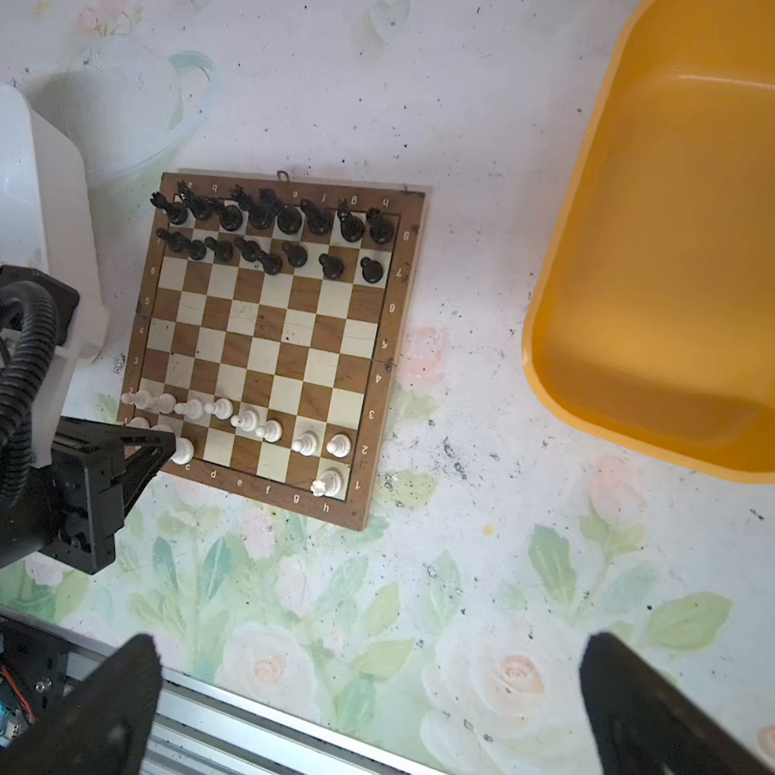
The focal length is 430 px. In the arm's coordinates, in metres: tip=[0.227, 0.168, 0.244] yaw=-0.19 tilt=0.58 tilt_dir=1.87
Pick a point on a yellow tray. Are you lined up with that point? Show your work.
Yellow tray: pixel (756, 234)
Where the gripper would land: (460, 493)
Offset right in the picture ≈ 0.184 m
Offset up in the picture ≈ 0.159 m
Picture right, in the arm's axes = (cos(yaw), sin(yaw)) = (cos(-0.19), sin(-0.19)) = (0.982, -0.189)
Picture up, in the arm's axes = (-sin(yaw), cos(yaw)) = (0.189, 0.982)
Move = offset right × picture right + offset up × picture up = 0.184 × (0.982, -0.189) + 0.159 × (0.189, 0.982) = (0.211, 0.121) m
Target = tip + move = (0.227, 0.168) + (0.211, 0.121) = (0.438, 0.289) m
Length of the move = √(0.211² + 0.121²) = 0.243 m
Lined up (within 0.02 m)? 0.243 ≥ 0.02, so no
